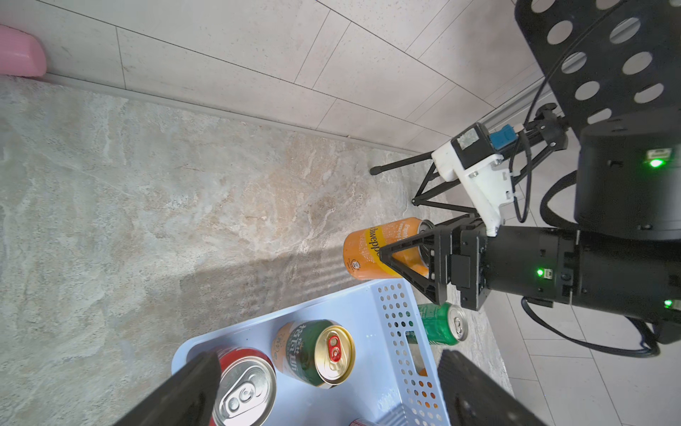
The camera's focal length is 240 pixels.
Query: how far is the green can at <445, 323> off the gripper centerline, left or right?
Result: right by 183 mm
Query: What is the depth gap between the gripper fingertips and the yellow-orange can at <363, 243>, along the approach direction only?
Result: 192 mm
Query: Along the approach direction, how far must the gripper still advance to reach the gold-topped can at <313, 347>?
Result: 101 mm
Query: How far ahead along the tool axis is the green can at <445, 323> from the TCP?
Result: 207 mm
Query: Is the gold-topped can at <313, 347> to your left, gripper-wise? Write 1 for yes and 0 for no.
Result: 1
Query: How far left/right must the TCP travel to sit in line with the yellow-orange can at <363, 243>?
Result: right by 40 mm
